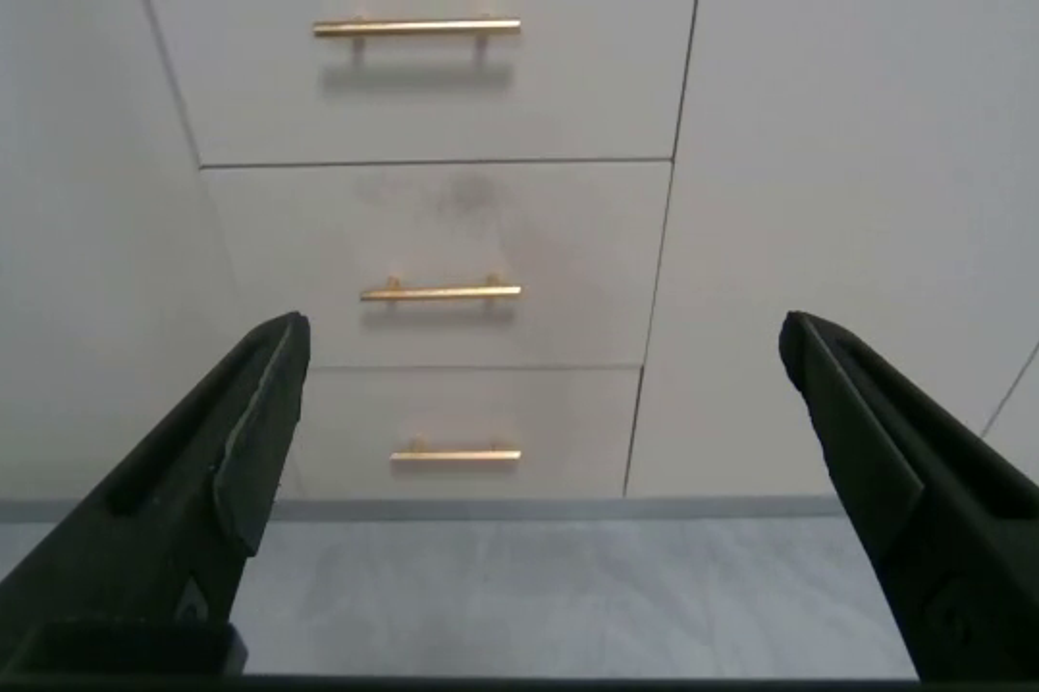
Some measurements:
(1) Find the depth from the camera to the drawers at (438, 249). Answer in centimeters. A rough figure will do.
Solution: Along the camera's viewing axis, the drawers at (438, 249) is 60 cm out.
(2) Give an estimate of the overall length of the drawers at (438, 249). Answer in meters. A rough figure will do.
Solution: Along its longest axis, the drawers at (438, 249) measures 0.41 m.
